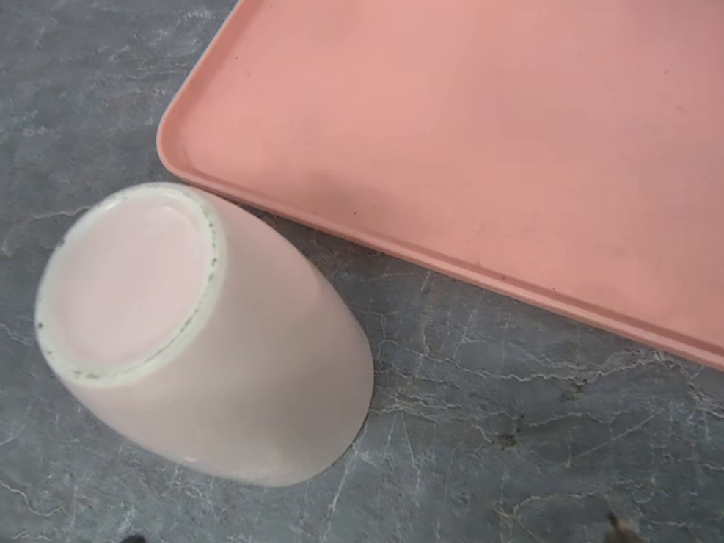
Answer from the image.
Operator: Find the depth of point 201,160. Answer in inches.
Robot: Approx. 10.9 inches
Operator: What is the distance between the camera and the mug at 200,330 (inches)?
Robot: Approx. 4.6 inches
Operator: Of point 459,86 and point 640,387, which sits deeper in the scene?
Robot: Point 459,86
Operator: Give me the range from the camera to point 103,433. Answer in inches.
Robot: Approx. 8.9 inches
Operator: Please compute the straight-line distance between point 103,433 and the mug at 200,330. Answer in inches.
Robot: Approx. 5.8 inches
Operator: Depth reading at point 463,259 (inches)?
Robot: Approx. 8.4 inches
